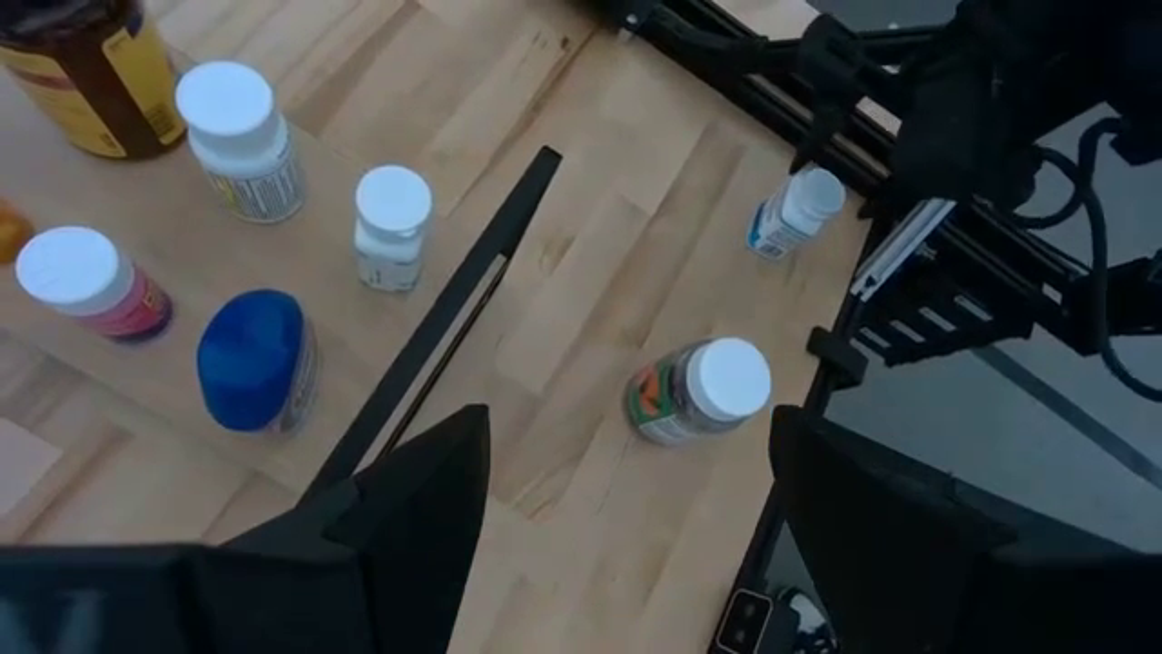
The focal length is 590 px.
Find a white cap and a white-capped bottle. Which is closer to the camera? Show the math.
White cap: pixel (728, 371), depth ≈ 36.3 cm
White-capped bottle: pixel (393, 193), depth ≈ 31.5 cm
Depths: 31.5 < 36.3
Closer to the camera: white-capped bottle
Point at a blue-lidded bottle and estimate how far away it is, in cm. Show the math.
Position in the image: (256, 347)
Endpoints: (256, 291), (256, 433)
Apparent span = 433 - 291 = 142 px
True span ≈ 6.8 cm
Depth = focal length · true span / apparent span = 590 · 6.8 / 142 = 28.3 cm
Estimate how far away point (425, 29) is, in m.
0.497
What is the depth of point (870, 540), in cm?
7.6
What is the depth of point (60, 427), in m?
0.349
